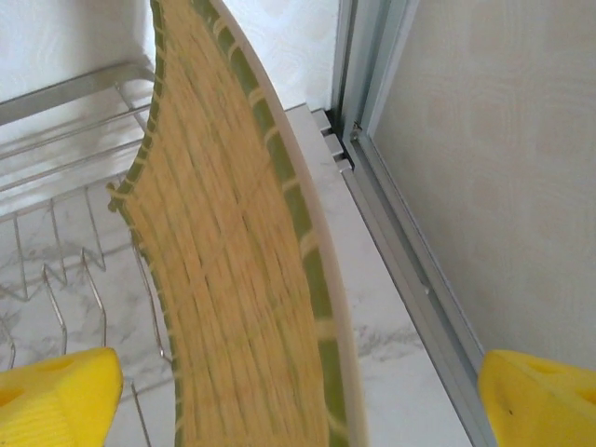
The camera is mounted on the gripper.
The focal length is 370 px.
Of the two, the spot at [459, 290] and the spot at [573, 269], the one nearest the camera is the spot at [573, 269].
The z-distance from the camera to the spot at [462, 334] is 12.7 inches.
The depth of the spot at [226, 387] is 7.2 inches.
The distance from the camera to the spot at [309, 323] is 3.7 inches.
